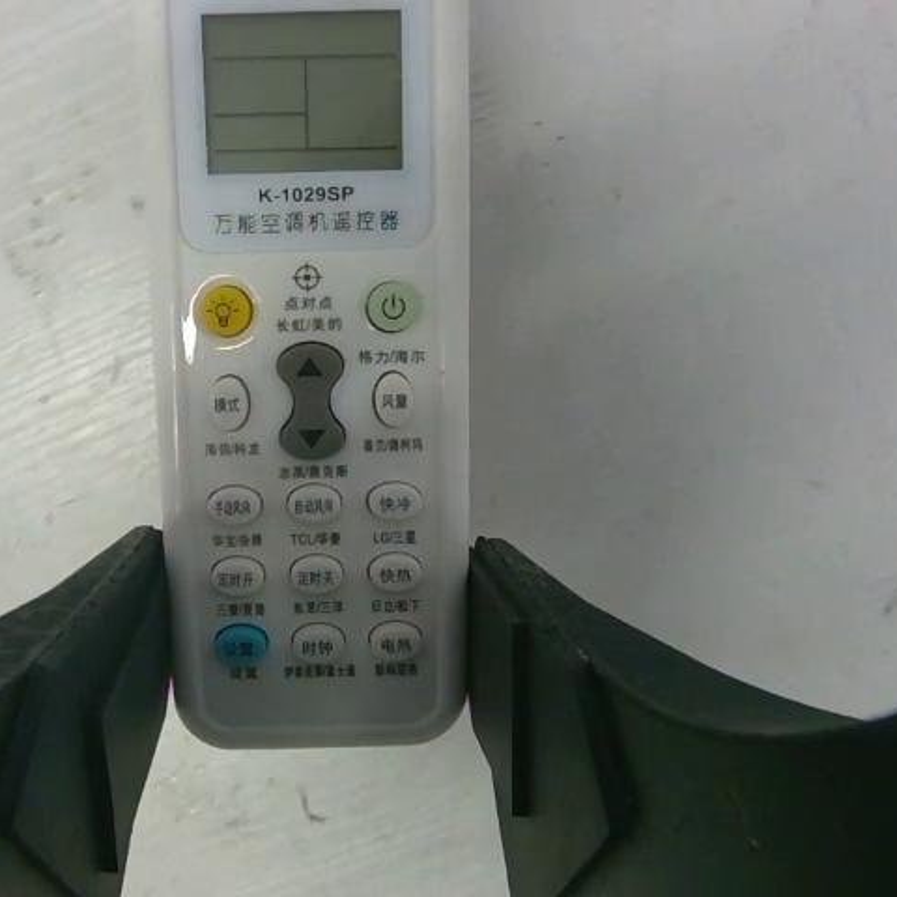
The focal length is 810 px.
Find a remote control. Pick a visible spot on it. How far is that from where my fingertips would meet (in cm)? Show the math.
Where the fingertips would meet: at (317, 547), depth ≈ 14.9 cm
Remote control: at (303, 107), depth ≈ 11.7 cm
Forward = object depth - fingertip depth = 11.7 - 14.9 = -3.2 cm
Right of the fingertips ≈ -0.1 cm
Down from the fingertips ≈ -6.7 cm
Total distance = sqrt(forward^2 + right^2 + down^2) = sqrt((-3.2)^2 + (-0.1)^2 + (-6.7)^2) = 7.4 cm
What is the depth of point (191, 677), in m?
0.132
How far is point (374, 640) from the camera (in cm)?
13.0
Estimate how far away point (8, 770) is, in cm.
7.2
